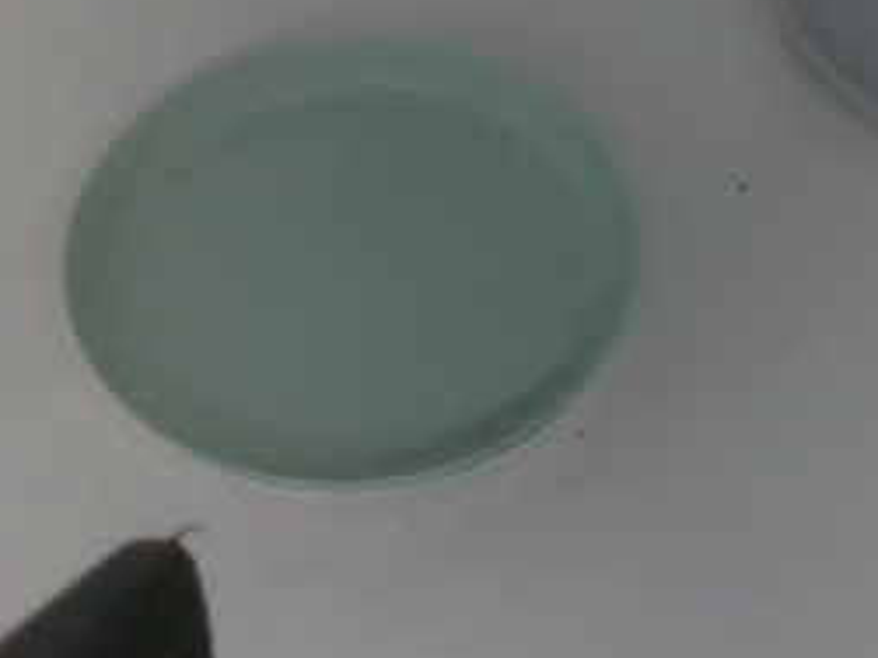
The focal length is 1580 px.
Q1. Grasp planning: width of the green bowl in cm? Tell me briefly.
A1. Measured across, the green bowl comes to 18.5 cm.

